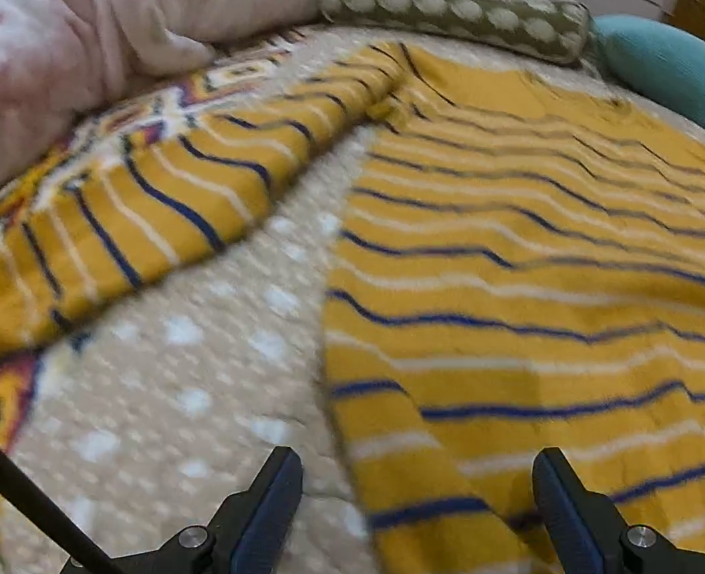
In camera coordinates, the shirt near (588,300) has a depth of 16.6 cm.
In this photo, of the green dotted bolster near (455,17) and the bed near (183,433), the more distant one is the green dotted bolster.
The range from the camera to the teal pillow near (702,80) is 37.0 cm.
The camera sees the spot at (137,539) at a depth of 9.7 cm.
